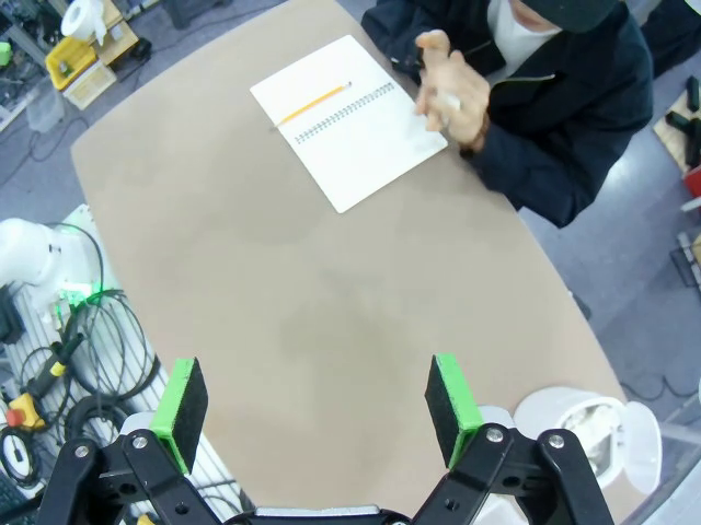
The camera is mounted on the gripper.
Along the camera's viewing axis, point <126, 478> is 80 millimetres out.
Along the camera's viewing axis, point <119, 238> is 597 millimetres out.
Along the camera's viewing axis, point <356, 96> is 618 millimetres out.
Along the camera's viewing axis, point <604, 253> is 1487 millimetres out.
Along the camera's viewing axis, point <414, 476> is 537 millimetres out.
